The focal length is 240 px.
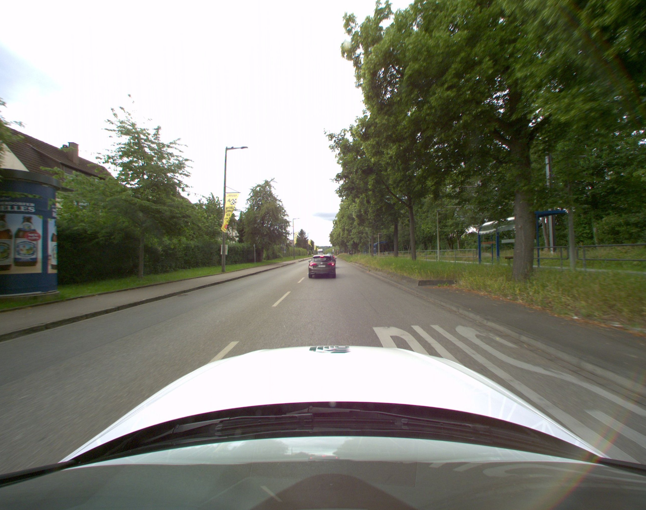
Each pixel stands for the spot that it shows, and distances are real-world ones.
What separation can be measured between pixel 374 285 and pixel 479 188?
597 centimetres

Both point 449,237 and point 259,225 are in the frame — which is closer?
point 259,225

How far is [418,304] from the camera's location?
726cm

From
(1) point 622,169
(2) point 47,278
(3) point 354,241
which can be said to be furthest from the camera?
(3) point 354,241

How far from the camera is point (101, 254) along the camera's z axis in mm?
13683

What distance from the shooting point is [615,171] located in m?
16.7

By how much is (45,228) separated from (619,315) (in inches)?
601

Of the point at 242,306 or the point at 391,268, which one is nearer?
the point at 242,306

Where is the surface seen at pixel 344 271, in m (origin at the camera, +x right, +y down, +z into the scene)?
(1.89, 1.42, 21.76)

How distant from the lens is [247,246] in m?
37.8

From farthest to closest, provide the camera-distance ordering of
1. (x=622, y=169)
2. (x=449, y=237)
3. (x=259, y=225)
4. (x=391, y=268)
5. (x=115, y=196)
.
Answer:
1. (x=449, y=237)
2. (x=259, y=225)
3. (x=622, y=169)
4. (x=391, y=268)
5. (x=115, y=196)

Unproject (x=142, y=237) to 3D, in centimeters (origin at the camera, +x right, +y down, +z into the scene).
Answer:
(-1020, -100, 1403)

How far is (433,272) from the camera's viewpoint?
1065 centimetres

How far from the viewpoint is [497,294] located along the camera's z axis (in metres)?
7.43

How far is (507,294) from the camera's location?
23.7 ft

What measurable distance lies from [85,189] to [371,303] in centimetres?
1429

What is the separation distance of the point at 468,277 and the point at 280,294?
7381 millimetres

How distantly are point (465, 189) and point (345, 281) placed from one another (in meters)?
7.50

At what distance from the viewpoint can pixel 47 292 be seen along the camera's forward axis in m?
8.23

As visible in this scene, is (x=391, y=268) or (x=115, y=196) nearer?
(x=115, y=196)

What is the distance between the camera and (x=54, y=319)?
6279 millimetres

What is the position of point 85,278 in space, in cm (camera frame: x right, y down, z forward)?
(-1261, 123, 1322)

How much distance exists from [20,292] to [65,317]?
120 inches
